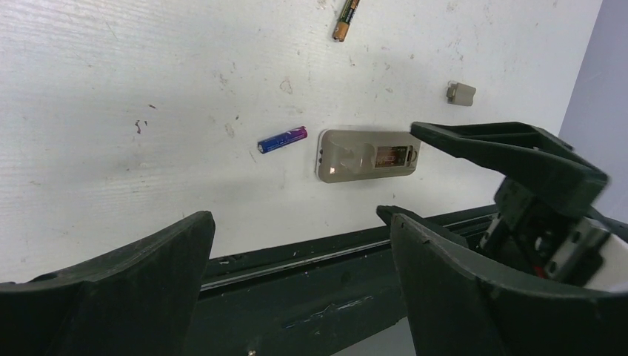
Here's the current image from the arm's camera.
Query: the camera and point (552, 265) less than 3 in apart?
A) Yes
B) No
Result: B
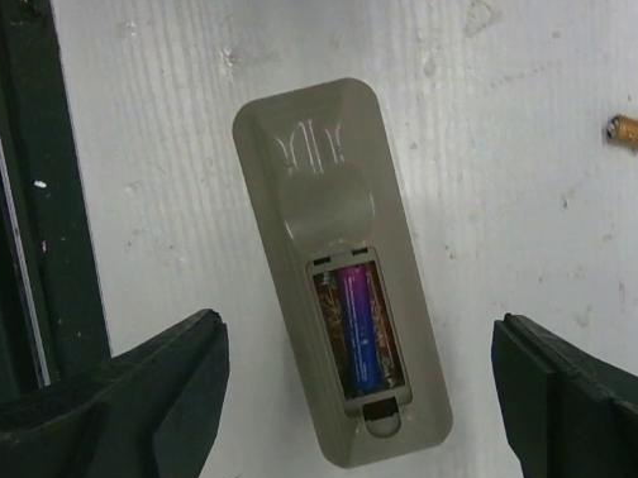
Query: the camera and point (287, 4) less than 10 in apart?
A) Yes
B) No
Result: A
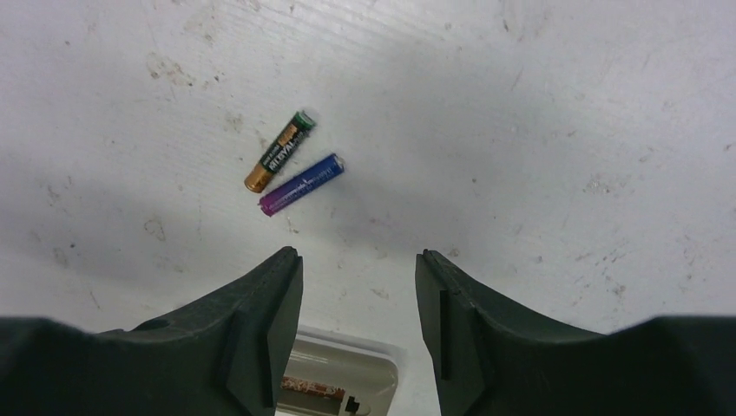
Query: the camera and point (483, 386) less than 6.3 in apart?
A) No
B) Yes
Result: B
